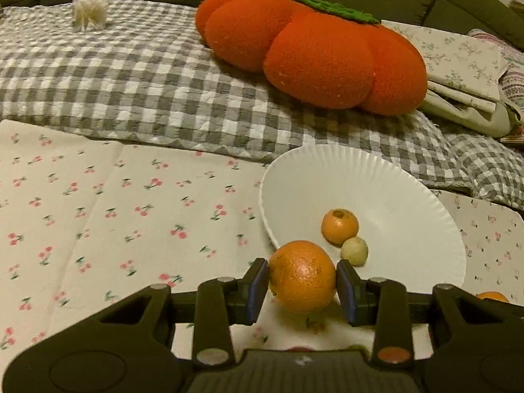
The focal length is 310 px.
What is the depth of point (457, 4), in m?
0.751
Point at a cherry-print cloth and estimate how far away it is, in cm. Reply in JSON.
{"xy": [80, 222], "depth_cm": 21.4}
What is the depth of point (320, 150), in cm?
33.7
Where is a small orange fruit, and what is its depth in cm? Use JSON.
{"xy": [303, 278], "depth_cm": 14.5}
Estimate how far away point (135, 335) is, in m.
0.061
